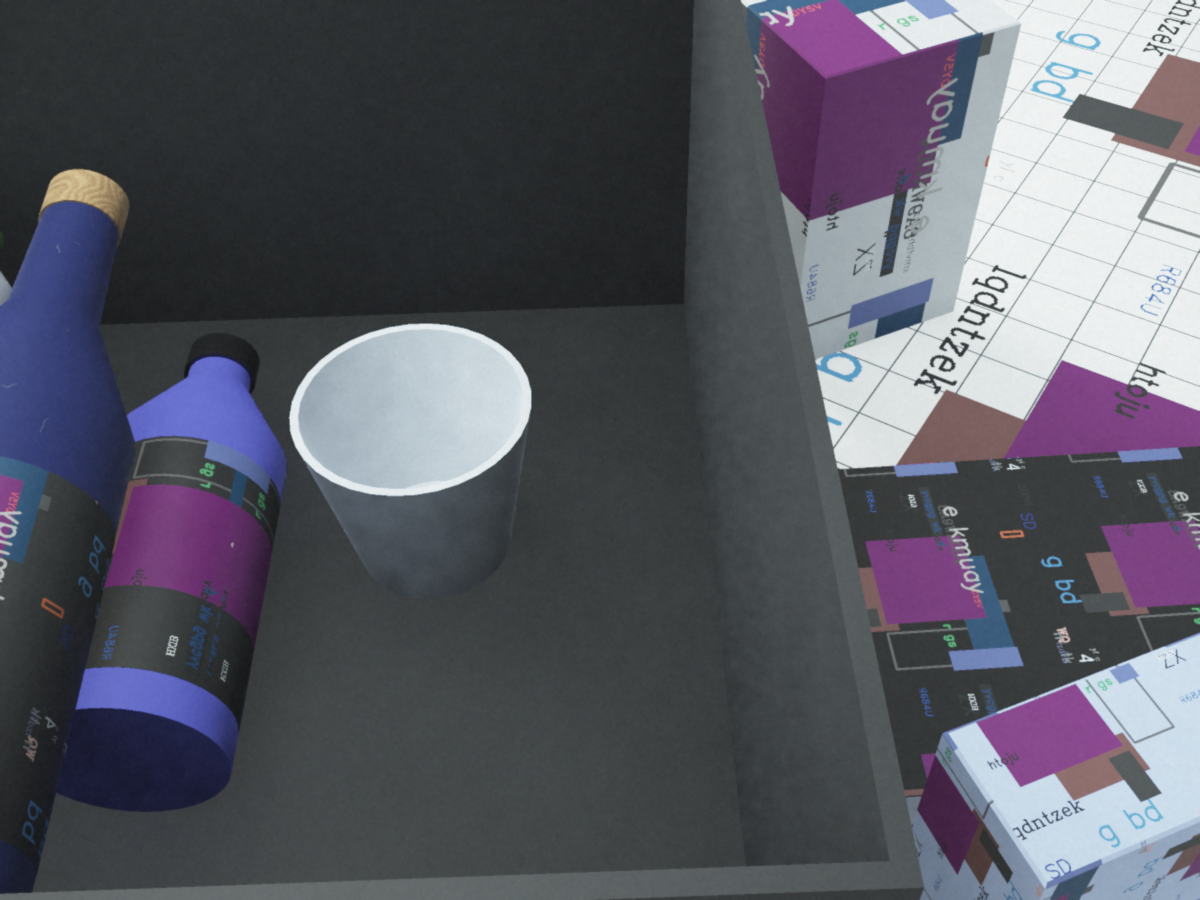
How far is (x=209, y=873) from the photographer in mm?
441

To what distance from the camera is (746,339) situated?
38.3cm

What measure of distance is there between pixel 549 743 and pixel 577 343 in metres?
0.22

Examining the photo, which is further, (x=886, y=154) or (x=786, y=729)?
(x=886, y=154)

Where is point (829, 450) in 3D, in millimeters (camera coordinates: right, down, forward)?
(49, 0, 274)

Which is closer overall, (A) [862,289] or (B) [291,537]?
(B) [291,537]

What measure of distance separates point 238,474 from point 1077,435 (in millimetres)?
360

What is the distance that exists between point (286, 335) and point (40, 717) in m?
0.30

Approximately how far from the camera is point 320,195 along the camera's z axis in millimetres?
583

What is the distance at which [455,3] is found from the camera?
517 mm

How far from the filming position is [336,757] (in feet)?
1.54

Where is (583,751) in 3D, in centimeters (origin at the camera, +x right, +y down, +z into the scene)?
(-0.6, 11.0, 47.0)

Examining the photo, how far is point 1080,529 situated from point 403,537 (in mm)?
259

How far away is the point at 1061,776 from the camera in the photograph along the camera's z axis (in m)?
0.27

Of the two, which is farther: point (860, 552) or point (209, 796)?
point (860, 552)

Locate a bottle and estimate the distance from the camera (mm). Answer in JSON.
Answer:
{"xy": [181, 593], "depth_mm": 442}

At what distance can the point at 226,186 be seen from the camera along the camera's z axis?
578mm

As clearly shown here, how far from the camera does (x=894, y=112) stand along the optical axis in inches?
20.56
